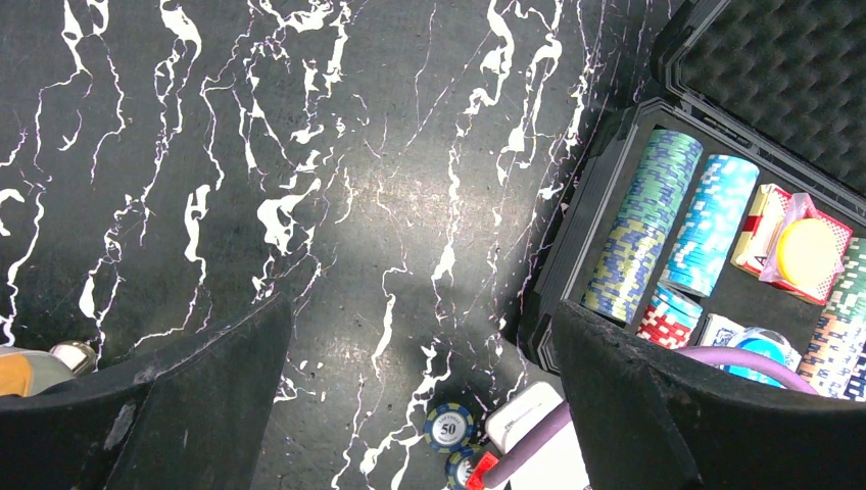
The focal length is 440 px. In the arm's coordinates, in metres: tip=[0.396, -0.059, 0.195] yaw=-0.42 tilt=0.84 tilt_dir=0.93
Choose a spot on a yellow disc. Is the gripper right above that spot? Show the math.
Yellow disc: pixel (807, 255)
Going straight down, the gripper lands at: (364, 257)
Error right in the picture ≈ 0.310 m
Error up in the picture ≈ 0.002 m
Picture right, in the arm's axes = (cos(yaw), sin(yaw)) = (cos(-0.42), sin(-0.42)) = (0.913, -0.408)
Picture up, in the arm's axes = (-sin(yaw), cos(yaw)) = (0.408, 0.913)
Move = error right × picture right + error up × picture up = 0.310 × (0.913, -0.408) + 0.002 × (0.408, 0.913) = (0.284, -0.125) m
Goal = tip + move = (0.396, -0.059) + (0.284, -0.125) = (0.680, -0.184) m
Length of the move = √(0.284² + (-0.125)²) = 0.310 m
Lined up (within 0.02 m)? 0.310 ≥ 0.02, so no
